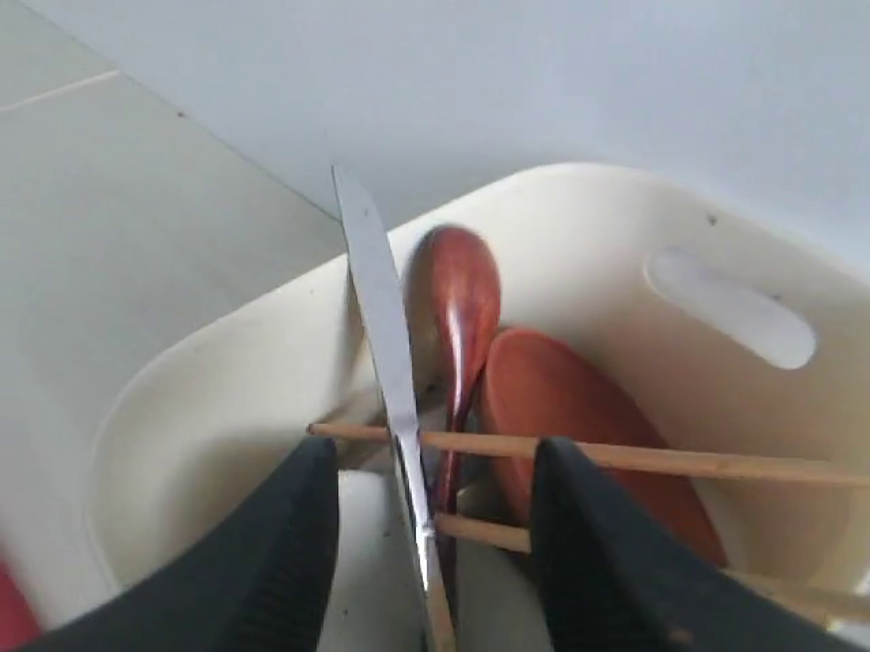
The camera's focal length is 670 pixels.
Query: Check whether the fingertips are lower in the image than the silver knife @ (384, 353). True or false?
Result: true
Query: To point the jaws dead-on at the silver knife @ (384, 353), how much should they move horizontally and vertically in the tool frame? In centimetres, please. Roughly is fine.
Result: 2cm left, 3cm down
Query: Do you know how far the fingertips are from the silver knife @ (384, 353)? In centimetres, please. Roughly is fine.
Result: 12cm
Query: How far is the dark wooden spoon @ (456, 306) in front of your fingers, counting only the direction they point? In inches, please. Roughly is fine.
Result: 5in
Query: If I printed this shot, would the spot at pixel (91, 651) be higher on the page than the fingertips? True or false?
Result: false
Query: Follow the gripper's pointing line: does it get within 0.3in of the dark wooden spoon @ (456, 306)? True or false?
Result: false
